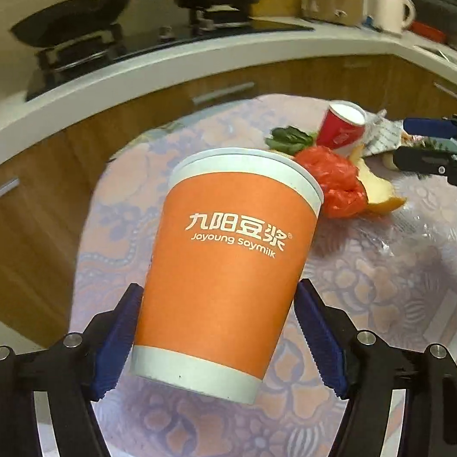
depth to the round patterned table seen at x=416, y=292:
8.0 inches
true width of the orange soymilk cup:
2.4 inches
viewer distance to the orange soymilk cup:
3.7 inches
